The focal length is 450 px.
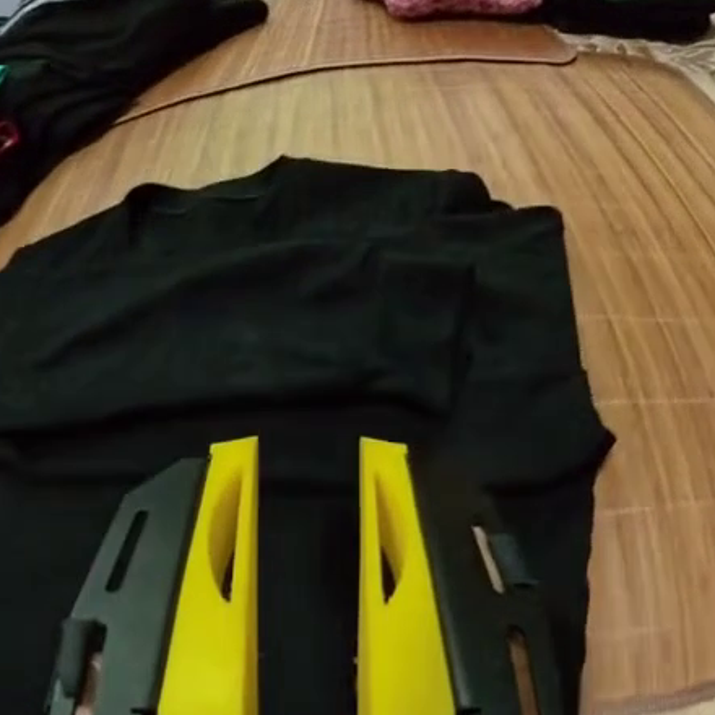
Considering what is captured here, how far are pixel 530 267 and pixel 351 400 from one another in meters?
0.178

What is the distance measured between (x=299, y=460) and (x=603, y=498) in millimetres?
199

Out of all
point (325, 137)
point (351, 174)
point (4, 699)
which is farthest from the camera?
point (325, 137)

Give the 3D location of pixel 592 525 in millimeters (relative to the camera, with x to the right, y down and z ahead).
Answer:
(143, 92, 237)

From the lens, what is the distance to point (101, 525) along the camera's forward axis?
279 millimetres

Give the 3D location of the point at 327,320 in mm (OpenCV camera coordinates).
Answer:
(-22, -27, 337)

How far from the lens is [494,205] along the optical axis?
0.399 m

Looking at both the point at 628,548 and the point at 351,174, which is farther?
the point at 351,174

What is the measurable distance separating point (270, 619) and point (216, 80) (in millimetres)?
804

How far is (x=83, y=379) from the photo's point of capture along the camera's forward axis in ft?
1.141

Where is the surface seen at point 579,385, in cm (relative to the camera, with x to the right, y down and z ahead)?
(14.1, 1.3, 27.2)

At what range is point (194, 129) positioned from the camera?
1.989 feet

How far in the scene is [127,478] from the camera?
0.967ft

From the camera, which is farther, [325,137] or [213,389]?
[325,137]

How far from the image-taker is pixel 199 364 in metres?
0.331

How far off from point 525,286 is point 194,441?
265mm

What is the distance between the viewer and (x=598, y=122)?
50.9 centimetres

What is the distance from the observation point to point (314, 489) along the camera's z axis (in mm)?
276

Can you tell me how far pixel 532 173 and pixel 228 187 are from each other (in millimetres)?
320

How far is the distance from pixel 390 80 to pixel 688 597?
67.6 centimetres

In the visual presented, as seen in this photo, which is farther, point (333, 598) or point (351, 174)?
point (351, 174)

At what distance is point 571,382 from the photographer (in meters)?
0.274

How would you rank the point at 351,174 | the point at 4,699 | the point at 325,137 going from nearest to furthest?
the point at 4,699 → the point at 351,174 → the point at 325,137
